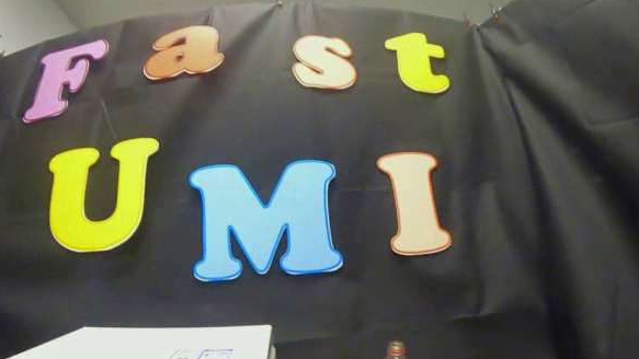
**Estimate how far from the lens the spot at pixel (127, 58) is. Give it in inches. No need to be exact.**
about 35 inches

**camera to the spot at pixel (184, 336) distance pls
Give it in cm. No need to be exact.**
about 52 centimetres

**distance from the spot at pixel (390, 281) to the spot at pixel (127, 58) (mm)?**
about 1037 millimetres

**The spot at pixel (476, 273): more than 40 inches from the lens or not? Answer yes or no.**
no

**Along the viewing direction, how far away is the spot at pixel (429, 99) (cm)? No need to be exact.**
about 98 centimetres

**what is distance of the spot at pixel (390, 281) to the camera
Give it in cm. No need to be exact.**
about 78 centimetres

